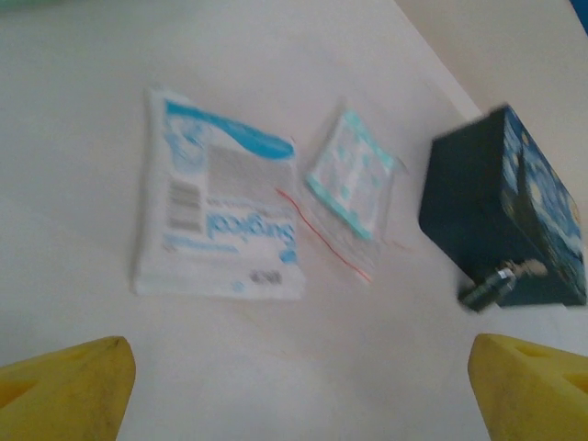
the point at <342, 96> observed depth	30.0 cm
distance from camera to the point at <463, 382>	31.0 cm
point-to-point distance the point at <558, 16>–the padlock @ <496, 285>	30.8 cm
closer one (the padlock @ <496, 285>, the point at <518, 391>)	the point at <518, 391>
